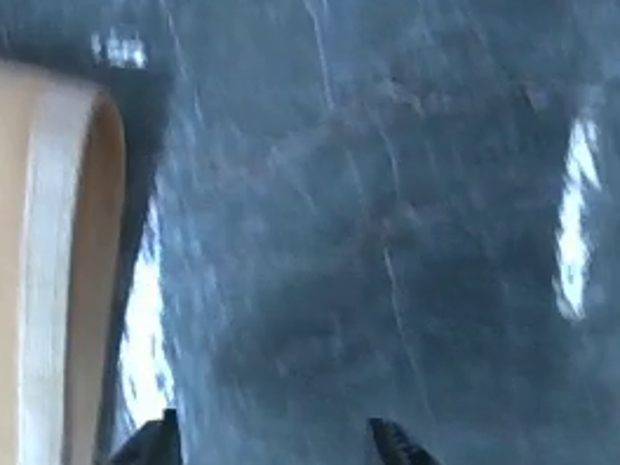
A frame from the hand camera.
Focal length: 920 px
Input: Compare the depth of the spot at pixel (607, 156) and the spot at pixel (8, 315). Which is farther?
A. the spot at pixel (8, 315)
B. the spot at pixel (607, 156)
Output: A. the spot at pixel (8, 315)
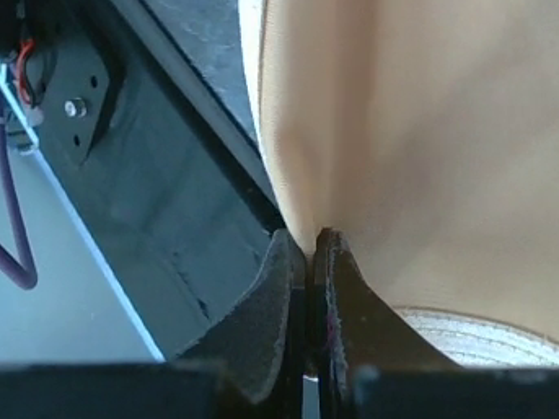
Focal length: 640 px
Input: Compare the depth of the spot at pixel (8, 131) and the spot at pixel (170, 2). Which is farther?
A. the spot at pixel (8, 131)
B. the spot at pixel (170, 2)
Output: A. the spot at pixel (8, 131)
